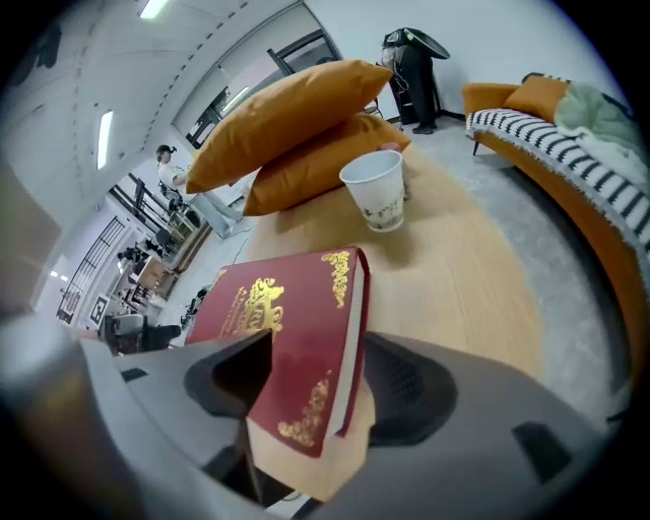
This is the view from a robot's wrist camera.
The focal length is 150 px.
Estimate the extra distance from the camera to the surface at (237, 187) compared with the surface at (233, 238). Around 48.6 in deeper.
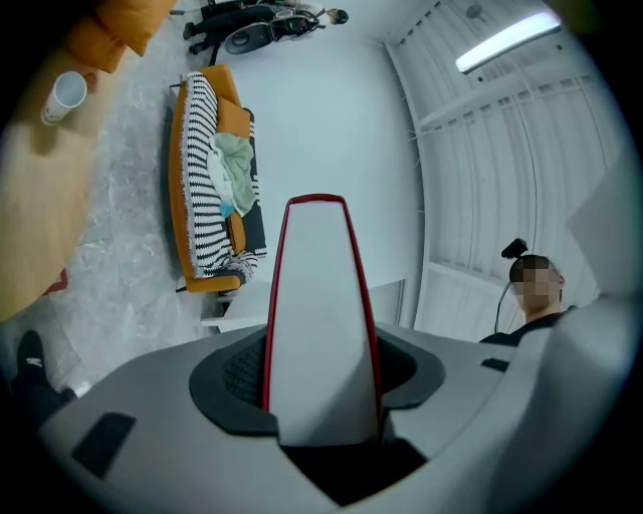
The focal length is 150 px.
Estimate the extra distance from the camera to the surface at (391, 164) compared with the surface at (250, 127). Around 18.0 in deeper.
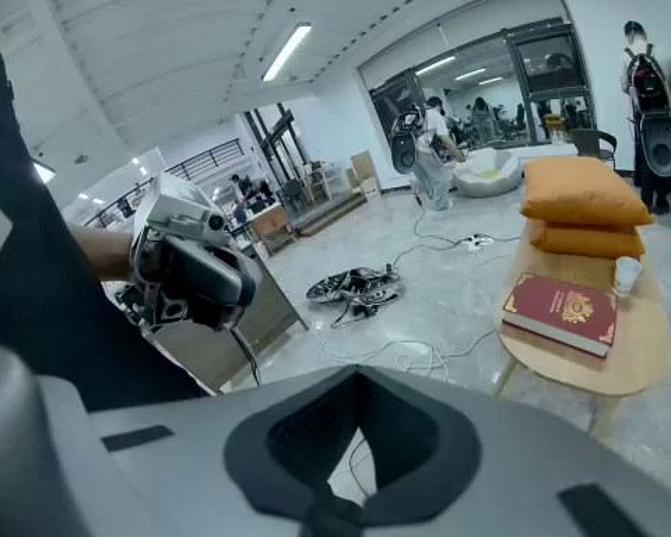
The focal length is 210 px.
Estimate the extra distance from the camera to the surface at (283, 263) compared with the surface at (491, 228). Around 62.3 in deeper.
